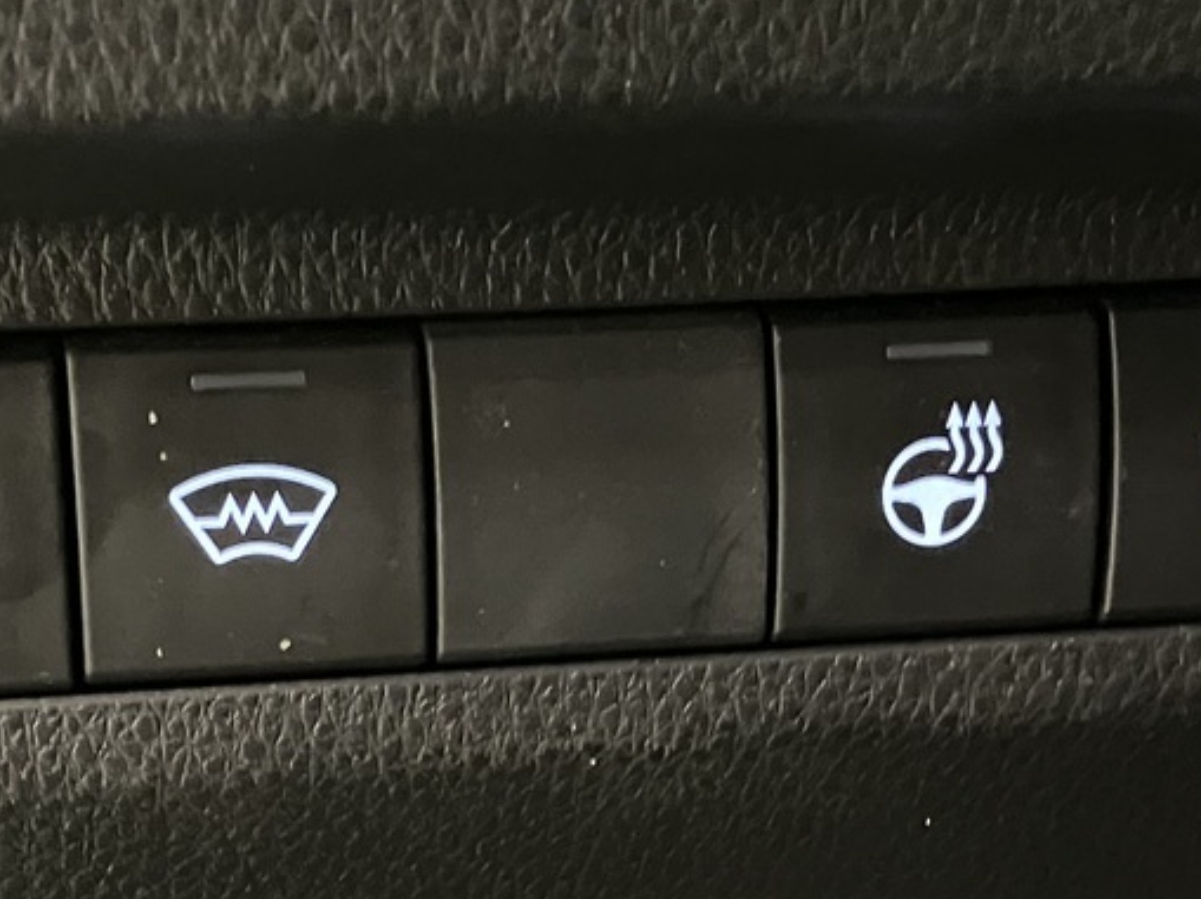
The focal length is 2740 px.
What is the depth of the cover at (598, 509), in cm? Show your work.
Opposite edges: (598, 322), (598, 652)
Real span ≈ 2.3 cm
Span in pixels = 652 - 322 = 330 px
Depth = focal length * real span / span in pixels = 2740 * 2.3 / 330 = 19.1 cm
